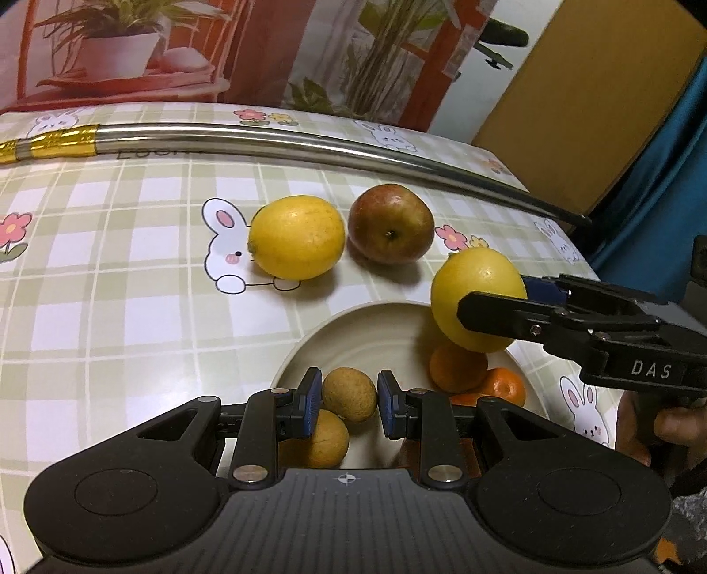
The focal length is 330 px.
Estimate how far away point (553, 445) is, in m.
0.062
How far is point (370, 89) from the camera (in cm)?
61.7
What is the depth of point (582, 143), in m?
0.506
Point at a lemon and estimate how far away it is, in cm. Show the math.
Position in the image: (295, 236)
Edges: (248, 238), (344, 238)
Apparent span = 344 - 248 = 96 px
True span: about 6.0 cm
Depth = focal length * true span / apparent span = 330 * 6.0 / 96 = 20.6 cm
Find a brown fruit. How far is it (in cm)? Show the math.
Position in the image: (391, 224)
Edges: (391, 183), (391, 264)
Apparent span = 264 - 183 = 81 px
True span: about 6.1 cm
Depth = focal length * true span / apparent span = 330 * 6.1 / 81 = 24.9 cm
